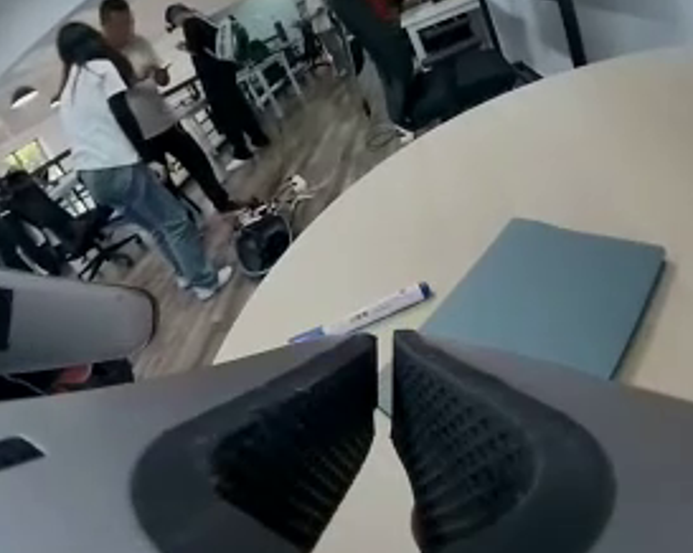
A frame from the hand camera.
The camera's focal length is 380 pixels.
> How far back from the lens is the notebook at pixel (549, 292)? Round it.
The camera is 31 centimeters from the notebook at pixel (549, 292).
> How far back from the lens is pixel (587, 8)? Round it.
The camera is 113 centimeters from pixel (587, 8).
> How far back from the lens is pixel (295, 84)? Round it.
The camera is 495 centimeters from pixel (295, 84).
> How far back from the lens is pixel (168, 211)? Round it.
The camera is 203 centimeters from pixel (168, 211).
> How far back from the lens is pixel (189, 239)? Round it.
The camera is 214 centimeters from pixel (189, 239).
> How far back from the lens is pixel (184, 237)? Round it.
The camera is 212 centimeters from pixel (184, 237).
